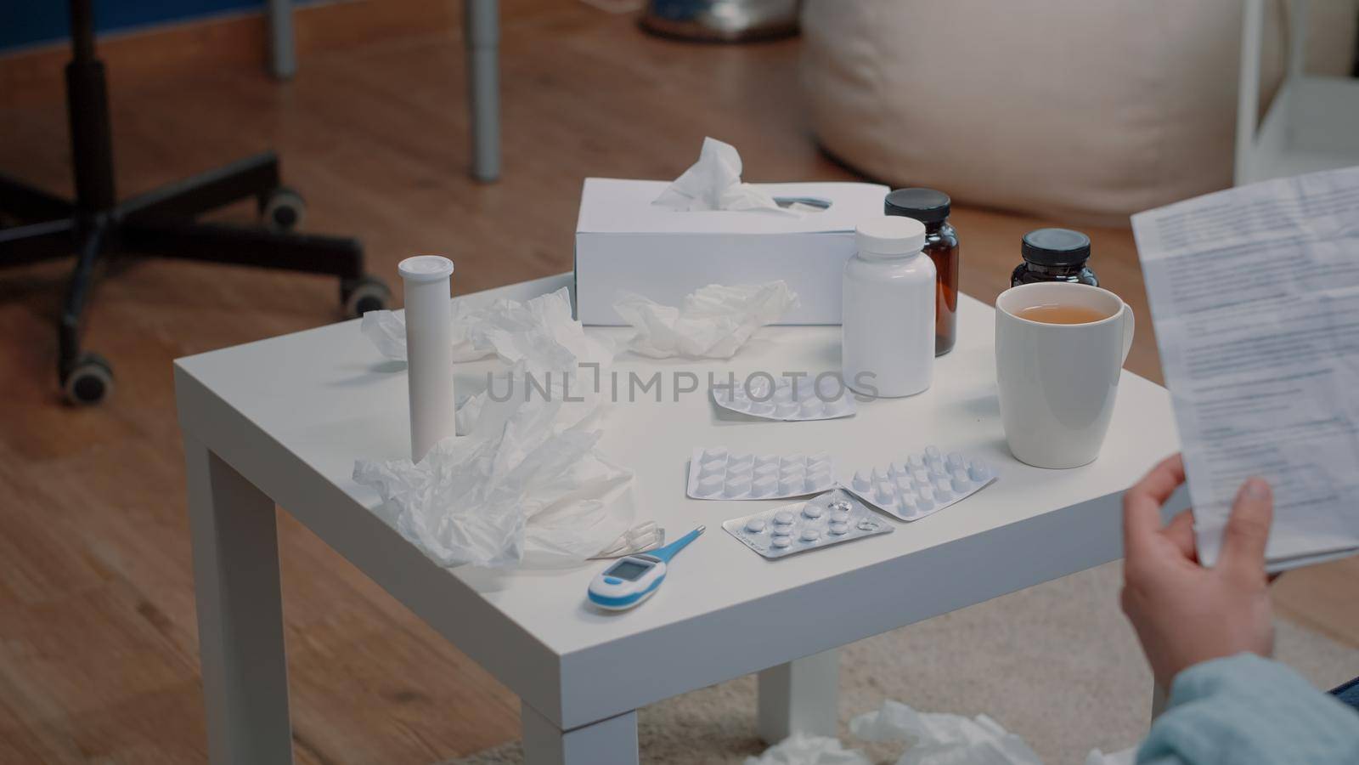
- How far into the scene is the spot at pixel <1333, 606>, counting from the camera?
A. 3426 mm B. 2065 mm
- B. 2065 mm
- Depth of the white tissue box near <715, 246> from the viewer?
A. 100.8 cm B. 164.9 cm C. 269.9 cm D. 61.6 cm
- B. 164.9 cm
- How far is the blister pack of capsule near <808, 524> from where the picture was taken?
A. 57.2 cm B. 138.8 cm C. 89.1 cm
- B. 138.8 cm
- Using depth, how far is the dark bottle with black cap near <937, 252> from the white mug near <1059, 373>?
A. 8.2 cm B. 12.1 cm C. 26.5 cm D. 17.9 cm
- D. 17.9 cm
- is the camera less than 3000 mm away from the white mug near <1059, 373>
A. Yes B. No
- A. Yes
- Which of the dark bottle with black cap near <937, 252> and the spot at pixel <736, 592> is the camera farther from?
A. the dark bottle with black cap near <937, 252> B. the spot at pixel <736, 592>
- A. the dark bottle with black cap near <937, 252>
